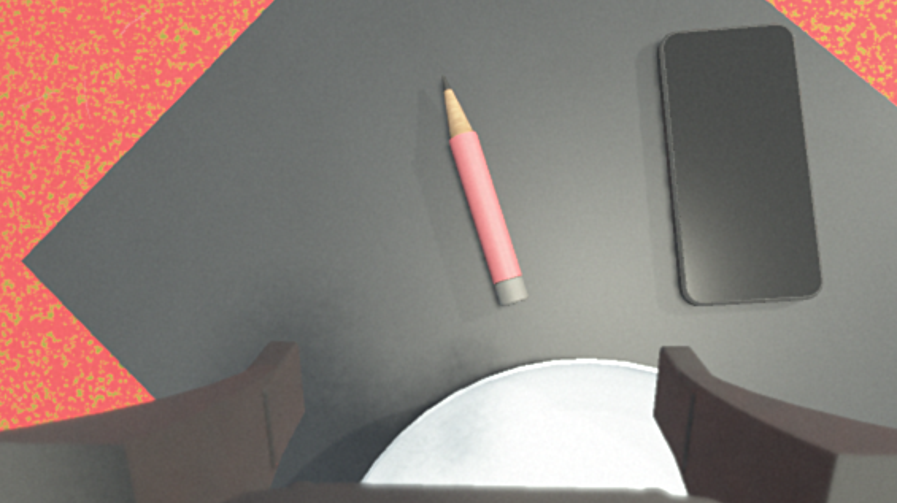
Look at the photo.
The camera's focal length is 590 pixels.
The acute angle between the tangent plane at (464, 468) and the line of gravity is 90°.
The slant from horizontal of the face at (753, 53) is 0°.
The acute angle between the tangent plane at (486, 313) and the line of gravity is 90°.
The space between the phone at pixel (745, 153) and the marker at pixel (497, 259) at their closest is 8.0cm.
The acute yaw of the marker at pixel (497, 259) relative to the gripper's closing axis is 72°.
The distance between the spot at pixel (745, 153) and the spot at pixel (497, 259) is 14.2cm.
